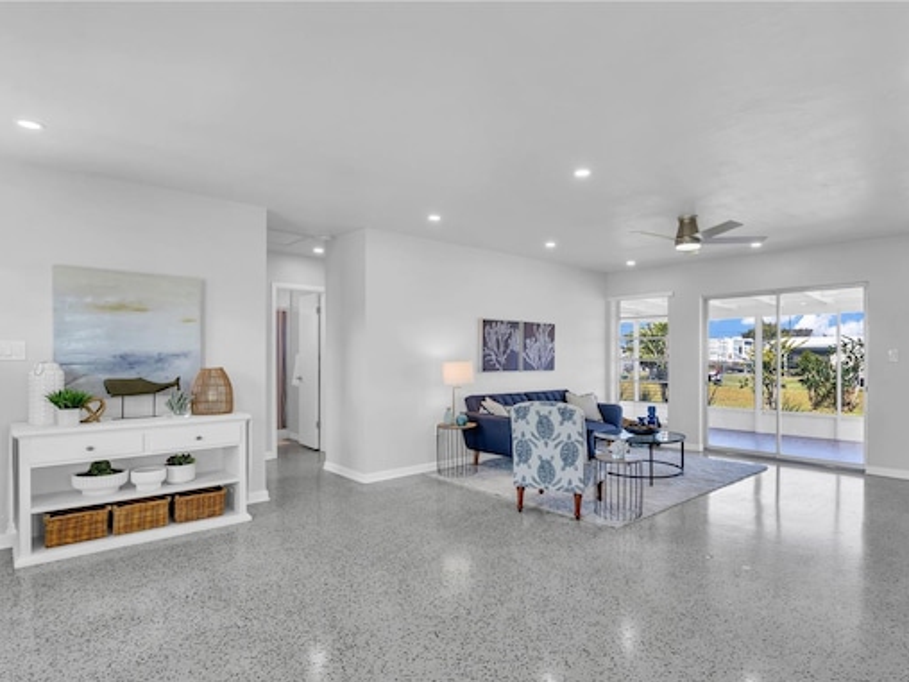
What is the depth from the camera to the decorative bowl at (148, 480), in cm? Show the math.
Opposite edges: (129, 478), (166, 478)
True span parallel to the image plane ≈ 27.0 cm
Span in the image = 166 - 129 = 37 px
Focal length ≈ 540 px
Distance = focal length × true span / span in the image = 540 × 27.0 / 37 = 394.1 cm
